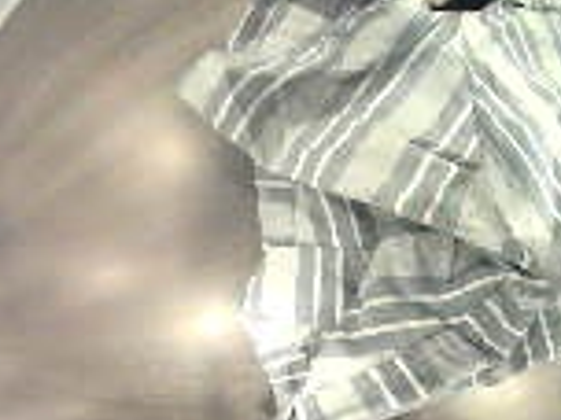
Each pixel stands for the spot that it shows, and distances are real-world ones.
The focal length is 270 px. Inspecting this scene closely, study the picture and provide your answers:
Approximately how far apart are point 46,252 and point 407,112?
0.372m

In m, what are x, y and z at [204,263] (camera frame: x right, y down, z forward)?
(-0.056, 0.038, 0.198)

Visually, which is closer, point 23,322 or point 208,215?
point 208,215

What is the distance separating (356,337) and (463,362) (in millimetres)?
53

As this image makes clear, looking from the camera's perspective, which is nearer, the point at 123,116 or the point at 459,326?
the point at 459,326

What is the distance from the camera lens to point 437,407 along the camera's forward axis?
142 mm

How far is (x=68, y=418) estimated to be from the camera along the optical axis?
0.740 ft

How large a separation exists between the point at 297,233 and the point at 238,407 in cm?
14.3

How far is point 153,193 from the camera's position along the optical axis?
21.9 centimetres

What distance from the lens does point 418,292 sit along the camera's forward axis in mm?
128

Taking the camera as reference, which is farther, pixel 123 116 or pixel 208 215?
pixel 123 116

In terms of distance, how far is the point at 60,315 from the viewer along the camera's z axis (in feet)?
0.787

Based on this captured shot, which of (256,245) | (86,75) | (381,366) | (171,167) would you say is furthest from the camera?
(86,75)

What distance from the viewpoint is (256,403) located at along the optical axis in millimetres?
172

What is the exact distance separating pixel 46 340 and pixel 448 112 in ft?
1.492

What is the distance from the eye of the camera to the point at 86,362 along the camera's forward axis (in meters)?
0.221

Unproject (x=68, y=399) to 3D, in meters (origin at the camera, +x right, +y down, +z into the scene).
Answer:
(-0.270, 0.225, 0.227)

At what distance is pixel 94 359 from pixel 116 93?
0.912 ft

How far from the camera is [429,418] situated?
141 mm

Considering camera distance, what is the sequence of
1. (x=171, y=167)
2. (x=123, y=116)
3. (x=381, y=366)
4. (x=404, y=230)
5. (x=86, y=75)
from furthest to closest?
(x=86, y=75)
(x=123, y=116)
(x=171, y=167)
(x=404, y=230)
(x=381, y=366)

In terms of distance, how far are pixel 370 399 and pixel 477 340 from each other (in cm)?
5.9

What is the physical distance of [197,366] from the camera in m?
0.188

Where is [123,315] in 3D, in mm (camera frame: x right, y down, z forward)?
(-143, 90, 213)
